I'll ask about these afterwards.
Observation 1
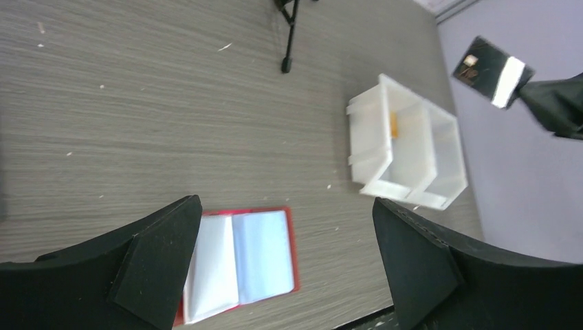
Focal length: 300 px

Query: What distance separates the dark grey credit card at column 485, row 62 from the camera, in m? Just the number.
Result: 0.345
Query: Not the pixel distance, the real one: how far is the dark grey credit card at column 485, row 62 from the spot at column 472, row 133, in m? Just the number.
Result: 0.525
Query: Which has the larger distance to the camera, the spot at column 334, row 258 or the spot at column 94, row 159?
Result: spot at column 334, row 258
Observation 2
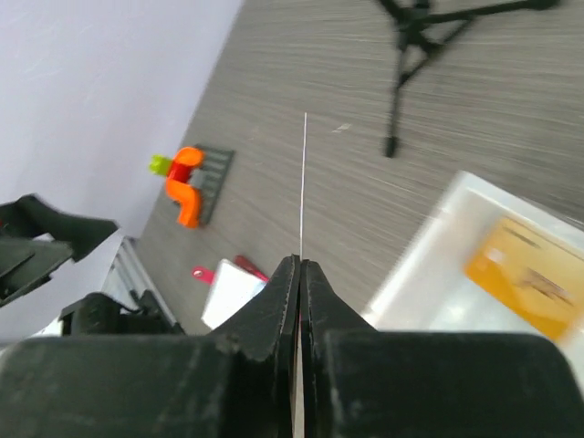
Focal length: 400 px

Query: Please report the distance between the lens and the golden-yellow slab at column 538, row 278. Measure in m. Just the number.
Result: 0.262
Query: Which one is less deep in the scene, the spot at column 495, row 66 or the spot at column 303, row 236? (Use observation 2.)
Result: spot at column 495, row 66
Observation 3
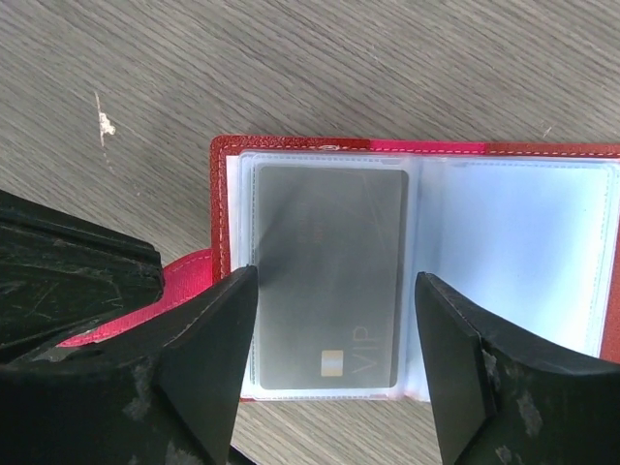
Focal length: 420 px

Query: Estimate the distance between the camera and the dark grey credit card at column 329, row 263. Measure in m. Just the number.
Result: 0.155
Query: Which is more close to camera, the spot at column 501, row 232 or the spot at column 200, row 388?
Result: spot at column 200, row 388
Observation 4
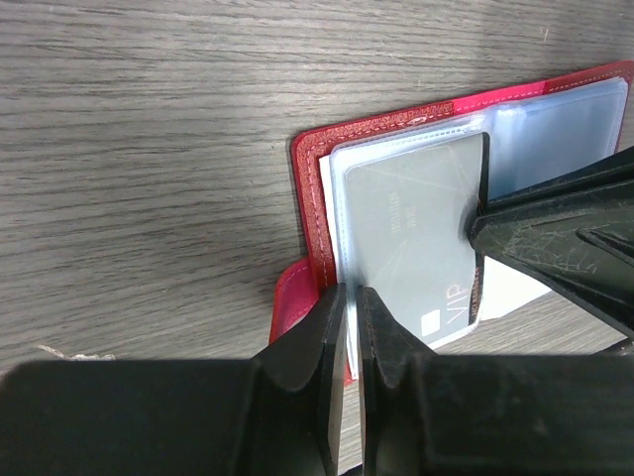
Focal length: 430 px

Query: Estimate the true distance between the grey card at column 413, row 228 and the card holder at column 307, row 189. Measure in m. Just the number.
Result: 0.042
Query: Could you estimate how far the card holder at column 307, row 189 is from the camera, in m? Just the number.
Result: 0.130
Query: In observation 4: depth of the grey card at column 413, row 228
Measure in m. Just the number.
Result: 0.147
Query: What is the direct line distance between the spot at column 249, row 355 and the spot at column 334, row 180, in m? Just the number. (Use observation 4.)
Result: 0.068
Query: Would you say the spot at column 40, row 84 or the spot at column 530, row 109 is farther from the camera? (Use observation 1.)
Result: spot at column 530, row 109
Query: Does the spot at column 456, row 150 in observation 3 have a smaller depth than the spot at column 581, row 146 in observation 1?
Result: Yes
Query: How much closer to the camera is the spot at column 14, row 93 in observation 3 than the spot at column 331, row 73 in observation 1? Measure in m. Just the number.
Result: 0.299
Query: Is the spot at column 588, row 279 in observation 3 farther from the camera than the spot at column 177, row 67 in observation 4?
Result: Yes
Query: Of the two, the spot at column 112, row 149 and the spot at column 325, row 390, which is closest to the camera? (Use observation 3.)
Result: spot at column 325, row 390
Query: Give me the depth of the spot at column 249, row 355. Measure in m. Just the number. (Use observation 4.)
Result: 0.150
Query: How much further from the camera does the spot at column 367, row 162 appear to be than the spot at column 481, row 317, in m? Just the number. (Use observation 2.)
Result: 0.131
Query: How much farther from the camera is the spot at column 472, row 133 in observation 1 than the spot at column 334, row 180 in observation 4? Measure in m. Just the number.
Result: 0.668
